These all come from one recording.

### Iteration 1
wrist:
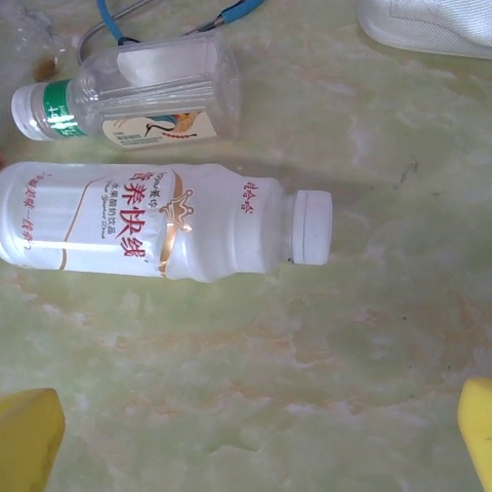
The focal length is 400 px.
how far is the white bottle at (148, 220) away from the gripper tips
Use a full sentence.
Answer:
The white bottle at (148, 220) lies roughly 13 cm from the fingertips.

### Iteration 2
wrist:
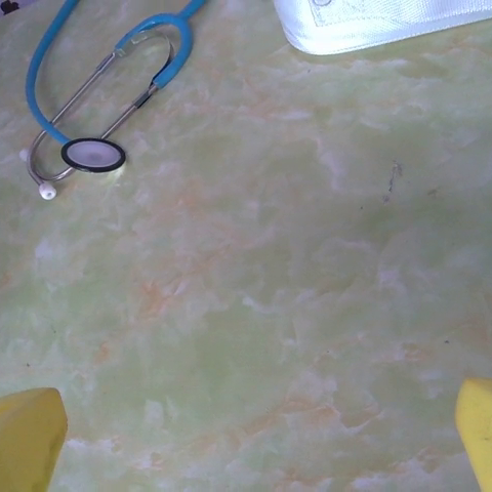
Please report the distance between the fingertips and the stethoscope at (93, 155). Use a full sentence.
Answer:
Measured at the fingertips, my distance to the stethoscope at (93, 155) is 26 cm.

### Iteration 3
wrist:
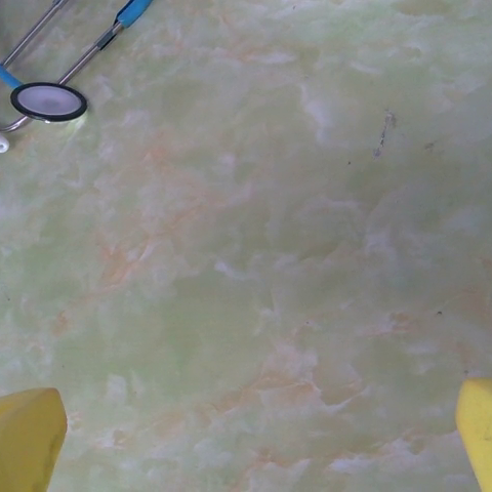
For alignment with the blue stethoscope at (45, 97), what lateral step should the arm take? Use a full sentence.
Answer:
The left-right offset of the blue stethoscope at (45, 97) with respect to the end effector is 14 cm left.
